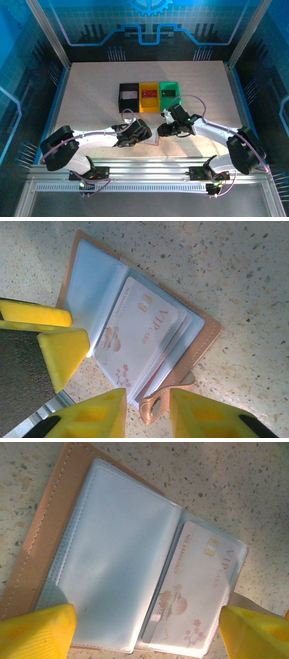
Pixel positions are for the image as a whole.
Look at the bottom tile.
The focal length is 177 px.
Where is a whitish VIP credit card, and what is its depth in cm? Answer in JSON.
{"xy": [194, 586], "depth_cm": 12.7}
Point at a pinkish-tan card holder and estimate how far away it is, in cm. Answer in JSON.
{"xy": [49, 528], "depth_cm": 8.8}
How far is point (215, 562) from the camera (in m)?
0.131
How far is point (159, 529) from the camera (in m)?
0.108
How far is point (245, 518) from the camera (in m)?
0.155
